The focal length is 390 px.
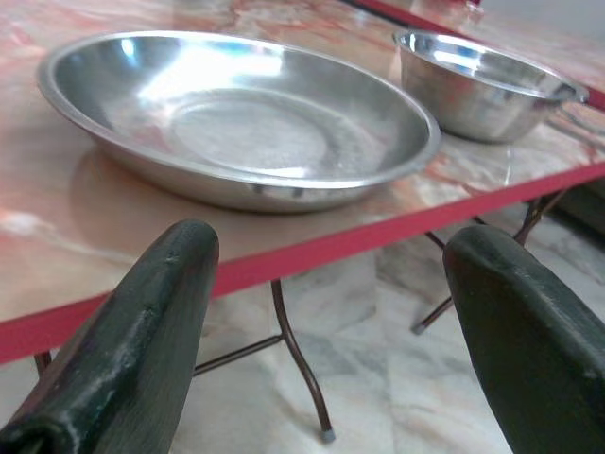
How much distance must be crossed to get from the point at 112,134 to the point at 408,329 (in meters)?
1.05

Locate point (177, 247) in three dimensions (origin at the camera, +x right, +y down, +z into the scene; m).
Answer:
(-0.027, 0.004, 0.080)

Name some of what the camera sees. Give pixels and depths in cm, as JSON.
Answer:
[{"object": "plate", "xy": [247, 123], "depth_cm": 22.1}]

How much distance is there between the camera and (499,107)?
249 millimetres

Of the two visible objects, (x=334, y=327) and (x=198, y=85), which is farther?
(x=334, y=327)

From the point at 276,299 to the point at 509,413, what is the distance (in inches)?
29.31

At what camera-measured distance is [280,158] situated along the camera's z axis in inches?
7.84

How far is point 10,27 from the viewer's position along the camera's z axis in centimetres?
28.5

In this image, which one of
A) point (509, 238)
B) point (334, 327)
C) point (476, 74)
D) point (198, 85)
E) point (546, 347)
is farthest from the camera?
point (334, 327)

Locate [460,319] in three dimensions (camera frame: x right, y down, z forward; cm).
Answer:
(3.7, 2.2, 9.4)

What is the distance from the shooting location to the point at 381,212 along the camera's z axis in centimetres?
18.3

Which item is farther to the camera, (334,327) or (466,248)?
(334,327)

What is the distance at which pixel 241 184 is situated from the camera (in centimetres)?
12.6

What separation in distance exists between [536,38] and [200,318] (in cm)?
92.1

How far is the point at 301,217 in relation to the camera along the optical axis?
0.546 ft

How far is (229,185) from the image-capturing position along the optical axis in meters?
0.13

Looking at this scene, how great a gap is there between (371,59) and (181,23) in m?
0.20

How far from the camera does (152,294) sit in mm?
66
